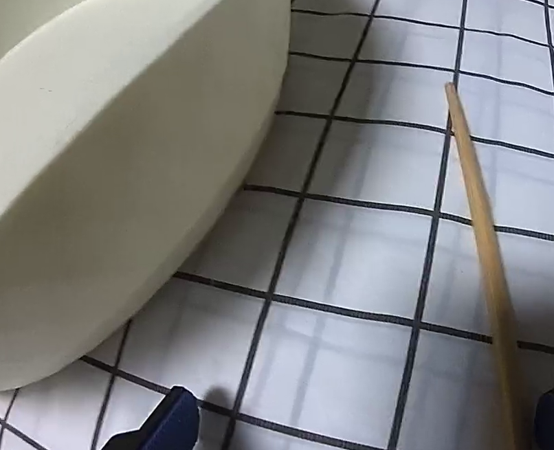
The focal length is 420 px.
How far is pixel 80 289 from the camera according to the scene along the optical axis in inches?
3.74

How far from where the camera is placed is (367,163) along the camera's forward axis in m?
0.151

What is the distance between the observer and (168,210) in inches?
4.25

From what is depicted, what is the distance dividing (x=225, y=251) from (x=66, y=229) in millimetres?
72

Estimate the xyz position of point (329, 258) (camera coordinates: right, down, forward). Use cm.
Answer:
(1.7, 1.1, 13.5)

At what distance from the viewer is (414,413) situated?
10.4 cm

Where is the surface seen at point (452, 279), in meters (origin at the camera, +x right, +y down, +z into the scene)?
(0.054, 0.016, 0.121)

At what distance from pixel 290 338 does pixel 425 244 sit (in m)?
0.053

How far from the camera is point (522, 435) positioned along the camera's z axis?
0.092 meters

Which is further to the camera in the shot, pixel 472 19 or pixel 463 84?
pixel 472 19

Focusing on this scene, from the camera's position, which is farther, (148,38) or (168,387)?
(148,38)

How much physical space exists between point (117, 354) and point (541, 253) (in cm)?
14.8

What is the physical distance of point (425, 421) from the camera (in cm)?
10.2

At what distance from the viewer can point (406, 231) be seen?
133 mm

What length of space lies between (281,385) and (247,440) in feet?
0.064

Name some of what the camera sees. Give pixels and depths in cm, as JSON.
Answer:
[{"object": "single chopstick", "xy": [488, 252], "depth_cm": 12.1}, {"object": "white cloth", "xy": [368, 196], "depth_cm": 14.4}, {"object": "cream tub", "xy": [106, 102], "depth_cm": 7.0}]

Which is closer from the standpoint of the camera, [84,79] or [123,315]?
[123,315]

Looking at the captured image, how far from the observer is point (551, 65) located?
0.161 metres
